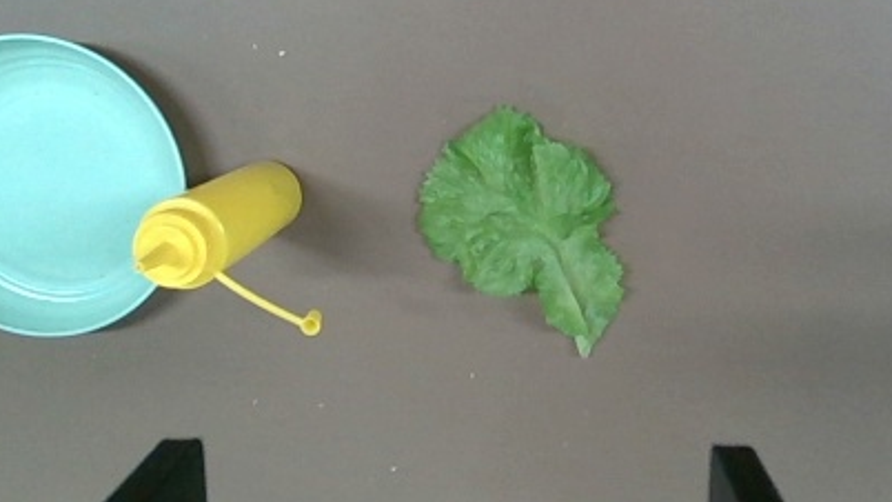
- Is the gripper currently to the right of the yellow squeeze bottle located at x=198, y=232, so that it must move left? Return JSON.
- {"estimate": true}
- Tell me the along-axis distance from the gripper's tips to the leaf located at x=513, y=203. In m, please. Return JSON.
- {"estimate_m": 0.389}
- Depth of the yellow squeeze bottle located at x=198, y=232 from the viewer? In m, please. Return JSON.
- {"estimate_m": 0.418}
